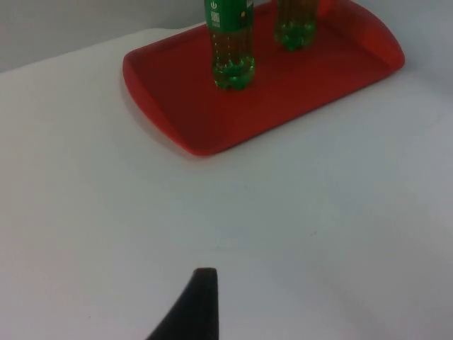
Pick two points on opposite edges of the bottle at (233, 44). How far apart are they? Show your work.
Physical size ≈ 5.2 cm
Endpoints: (212, 45), (251, 44)
Apparent size = √((251 − 212)² + (45 − 44)²) = 39 px
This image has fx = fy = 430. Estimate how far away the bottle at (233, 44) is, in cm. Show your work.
Distance = focal length × physical size / apparent size = 430 × 5.2 / 39 = 57.3 cm
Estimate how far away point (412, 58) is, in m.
0.649
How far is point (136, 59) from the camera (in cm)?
66.2
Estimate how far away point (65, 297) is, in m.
0.430
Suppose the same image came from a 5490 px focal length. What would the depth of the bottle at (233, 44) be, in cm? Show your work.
Distance = focal length × physical size / apparent size = 5490 × 5.2 / 39 = 732.0 cm
